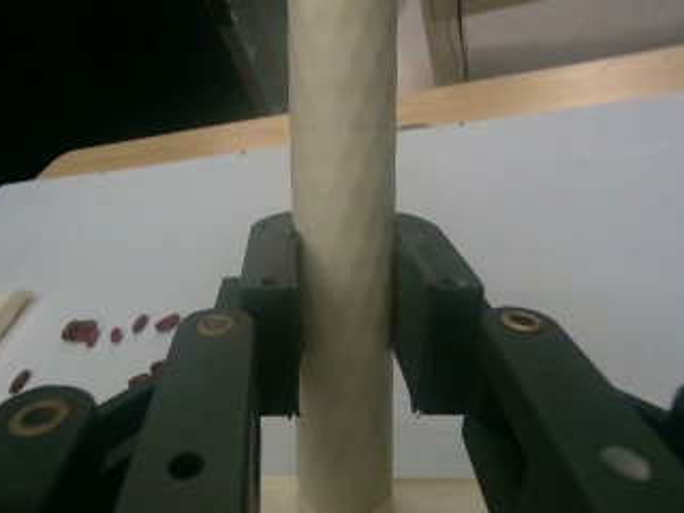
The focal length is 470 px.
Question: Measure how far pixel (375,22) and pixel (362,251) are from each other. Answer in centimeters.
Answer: 4.2 centimeters

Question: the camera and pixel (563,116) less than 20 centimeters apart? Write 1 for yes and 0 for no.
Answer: 0

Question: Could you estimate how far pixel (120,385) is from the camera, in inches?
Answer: 10.8 inches

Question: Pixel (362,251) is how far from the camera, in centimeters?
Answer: 9.0 centimeters

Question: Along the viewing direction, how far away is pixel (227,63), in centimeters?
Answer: 152.7 centimeters

